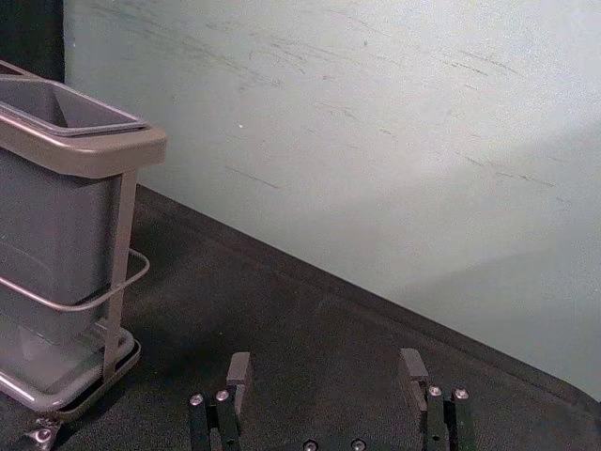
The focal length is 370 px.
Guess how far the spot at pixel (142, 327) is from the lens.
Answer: 27.8 centimetres
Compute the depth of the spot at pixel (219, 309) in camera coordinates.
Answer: 32.0 centimetres
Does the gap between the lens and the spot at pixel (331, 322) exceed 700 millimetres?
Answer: no
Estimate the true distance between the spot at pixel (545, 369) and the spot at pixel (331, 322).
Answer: 56.7 centimetres
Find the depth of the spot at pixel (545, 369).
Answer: 68.2 centimetres
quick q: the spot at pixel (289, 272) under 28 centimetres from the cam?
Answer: no
